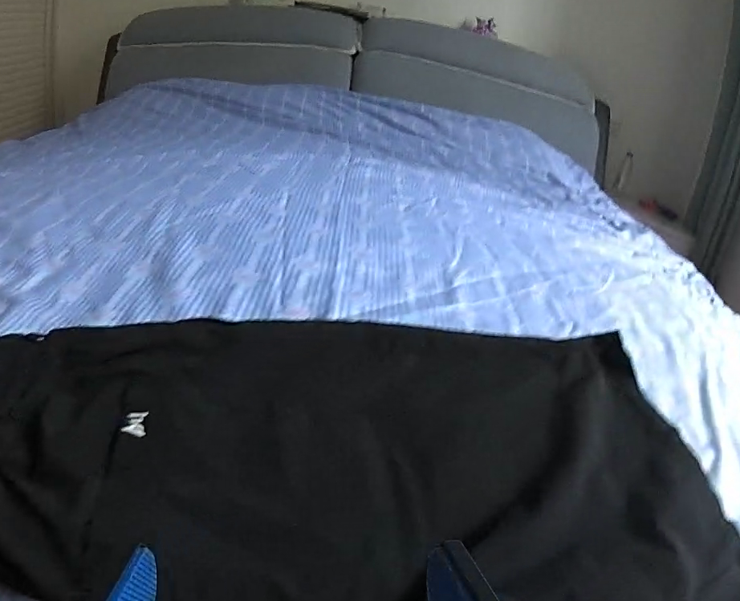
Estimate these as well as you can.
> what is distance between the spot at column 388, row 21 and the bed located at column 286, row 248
155.8 cm
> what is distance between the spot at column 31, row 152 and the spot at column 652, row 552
122.3 cm
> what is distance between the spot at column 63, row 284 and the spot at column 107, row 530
29.5 cm
